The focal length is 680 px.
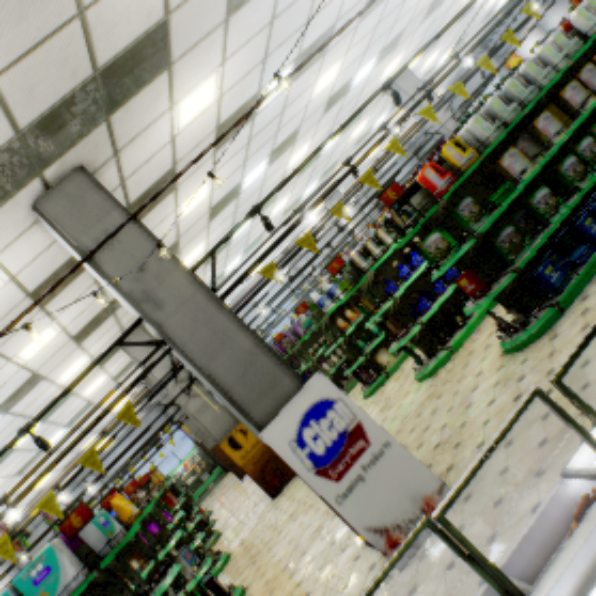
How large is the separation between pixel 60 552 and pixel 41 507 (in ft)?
1.60

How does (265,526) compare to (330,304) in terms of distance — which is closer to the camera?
(265,526)

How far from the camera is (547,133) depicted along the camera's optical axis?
28.1ft

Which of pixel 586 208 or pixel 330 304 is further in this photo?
pixel 330 304

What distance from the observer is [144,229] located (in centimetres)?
719

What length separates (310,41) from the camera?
1032 cm

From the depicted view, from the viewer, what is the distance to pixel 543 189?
837 centimetres

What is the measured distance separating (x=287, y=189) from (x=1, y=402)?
952 cm

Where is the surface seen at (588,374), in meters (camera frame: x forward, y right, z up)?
(6.06, 2.50, -0.64)

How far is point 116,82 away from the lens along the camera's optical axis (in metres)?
6.46

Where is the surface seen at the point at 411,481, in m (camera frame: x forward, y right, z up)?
(6.40, 1.02, -1.65)

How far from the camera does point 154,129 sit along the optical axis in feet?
26.6

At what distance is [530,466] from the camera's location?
560 centimetres

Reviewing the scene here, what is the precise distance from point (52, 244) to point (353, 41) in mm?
7014

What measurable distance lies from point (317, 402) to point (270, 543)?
6.17 m

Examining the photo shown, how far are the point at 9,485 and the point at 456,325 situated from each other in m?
13.7

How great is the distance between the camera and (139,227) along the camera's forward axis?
7.14m

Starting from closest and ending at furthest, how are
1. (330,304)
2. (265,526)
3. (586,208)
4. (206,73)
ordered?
(206,73), (586,208), (265,526), (330,304)

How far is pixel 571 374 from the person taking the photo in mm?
6382

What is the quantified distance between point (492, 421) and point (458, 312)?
5.08 m

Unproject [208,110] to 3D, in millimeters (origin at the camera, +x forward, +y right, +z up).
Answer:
(9042, -1225, 2564)

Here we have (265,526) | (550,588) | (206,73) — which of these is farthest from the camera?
(265,526)

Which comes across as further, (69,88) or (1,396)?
(1,396)
